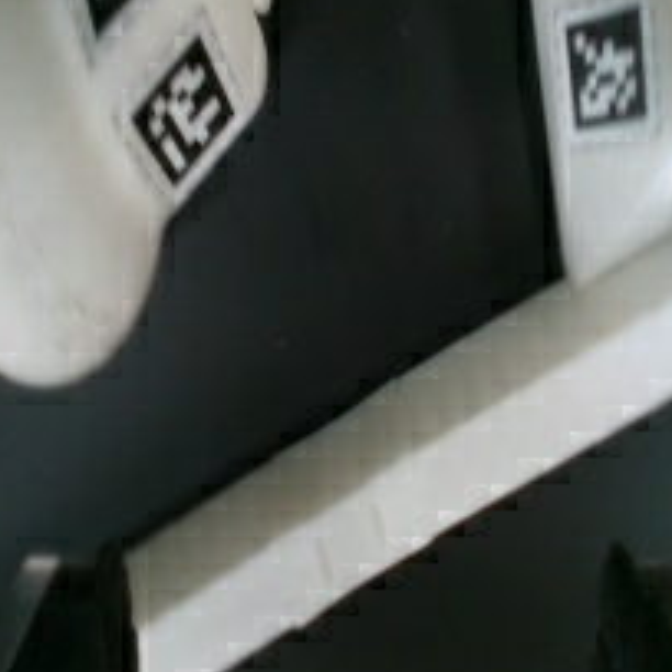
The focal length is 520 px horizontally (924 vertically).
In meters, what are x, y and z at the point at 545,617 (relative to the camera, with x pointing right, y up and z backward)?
(0.090, -0.069, -0.227)

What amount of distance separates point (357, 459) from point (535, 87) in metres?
0.092

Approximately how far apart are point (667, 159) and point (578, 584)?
0.110 m

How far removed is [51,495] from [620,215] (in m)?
0.209

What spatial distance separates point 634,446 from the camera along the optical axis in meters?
0.209

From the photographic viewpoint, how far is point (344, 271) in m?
0.184

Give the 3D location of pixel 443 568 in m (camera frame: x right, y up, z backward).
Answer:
(0.044, -0.054, -0.217)

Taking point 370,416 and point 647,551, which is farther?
point 647,551

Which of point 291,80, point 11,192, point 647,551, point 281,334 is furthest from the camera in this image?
point 647,551

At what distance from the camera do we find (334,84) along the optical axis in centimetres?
16.8

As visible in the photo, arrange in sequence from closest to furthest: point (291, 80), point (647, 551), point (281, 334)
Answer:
1. point (291, 80)
2. point (281, 334)
3. point (647, 551)

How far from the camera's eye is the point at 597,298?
171 millimetres

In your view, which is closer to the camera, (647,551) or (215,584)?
(215,584)

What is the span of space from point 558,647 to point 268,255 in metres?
0.161

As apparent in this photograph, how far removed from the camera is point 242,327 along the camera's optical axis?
0.612 ft

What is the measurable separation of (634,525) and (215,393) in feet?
0.571

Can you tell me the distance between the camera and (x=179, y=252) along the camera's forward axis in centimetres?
17.8

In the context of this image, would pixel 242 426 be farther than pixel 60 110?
Yes

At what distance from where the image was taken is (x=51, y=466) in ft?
0.636

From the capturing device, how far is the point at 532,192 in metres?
0.182

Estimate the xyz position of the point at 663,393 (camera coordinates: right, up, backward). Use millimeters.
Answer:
(106, -11, -169)

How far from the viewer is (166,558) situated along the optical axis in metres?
0.194

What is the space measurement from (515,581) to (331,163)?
0.128m
